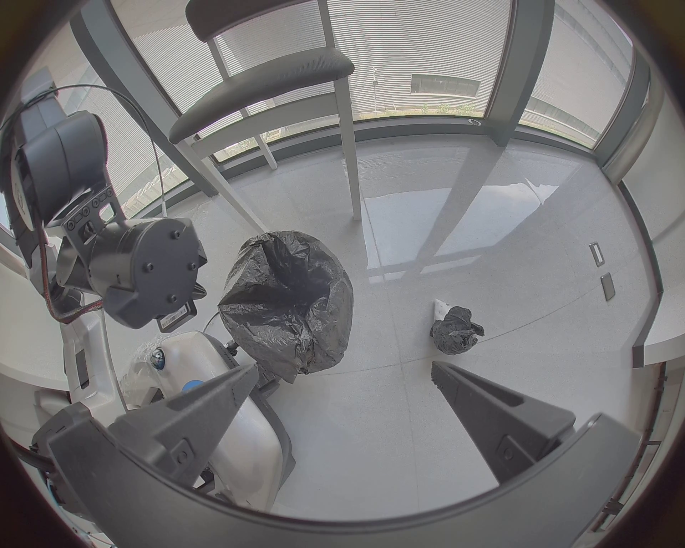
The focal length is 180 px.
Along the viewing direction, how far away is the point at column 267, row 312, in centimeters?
34.5 cm, roughly.
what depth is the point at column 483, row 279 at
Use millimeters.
The point at column 483, row 279 sits about 479 mm away.
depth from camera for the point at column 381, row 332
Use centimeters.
The point at column 381, row 332 sits about 48.1 cm away.
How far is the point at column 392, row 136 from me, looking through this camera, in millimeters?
I'd estimate 706 mm.
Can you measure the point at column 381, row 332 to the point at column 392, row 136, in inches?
Approximately 32.6 in.
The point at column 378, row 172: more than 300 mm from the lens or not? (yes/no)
yes
